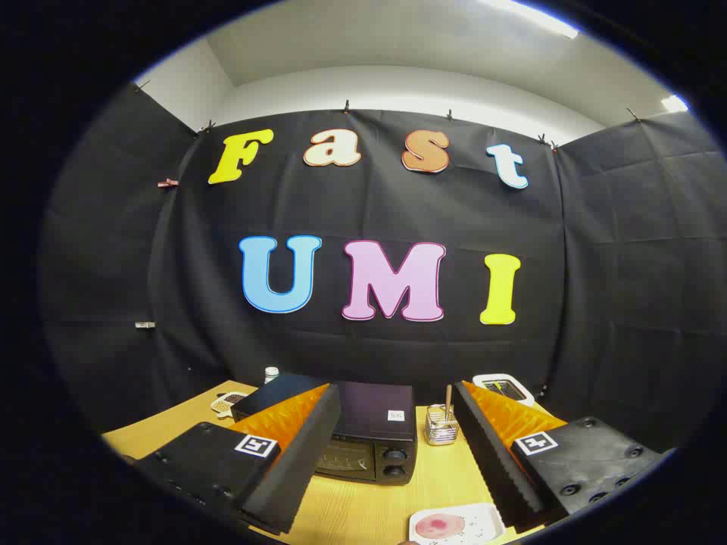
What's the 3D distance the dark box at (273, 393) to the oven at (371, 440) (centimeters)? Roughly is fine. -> 24
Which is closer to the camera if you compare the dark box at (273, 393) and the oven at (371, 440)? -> oven
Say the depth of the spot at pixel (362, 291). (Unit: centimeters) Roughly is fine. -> 85
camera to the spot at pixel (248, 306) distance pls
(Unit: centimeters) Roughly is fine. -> 87
